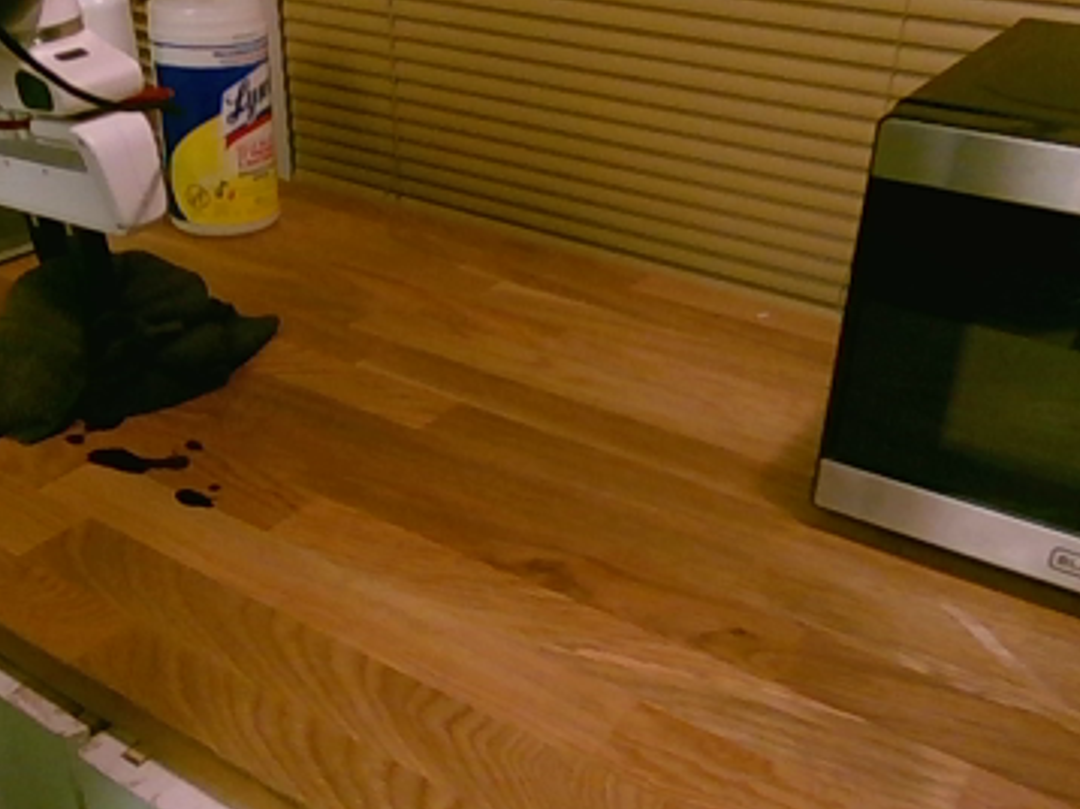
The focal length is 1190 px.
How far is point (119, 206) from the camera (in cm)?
73.6
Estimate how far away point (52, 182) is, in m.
0.77
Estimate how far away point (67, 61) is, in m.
0.72
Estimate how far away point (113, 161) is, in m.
0.73
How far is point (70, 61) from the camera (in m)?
0.72
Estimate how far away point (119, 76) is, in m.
0.73
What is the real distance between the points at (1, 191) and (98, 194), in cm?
11.7
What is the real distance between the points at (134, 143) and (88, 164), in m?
0.03
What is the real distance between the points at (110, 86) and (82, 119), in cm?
2.6
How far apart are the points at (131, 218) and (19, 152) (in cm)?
11.1
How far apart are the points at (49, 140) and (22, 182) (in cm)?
5.3
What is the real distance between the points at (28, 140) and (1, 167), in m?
0.04
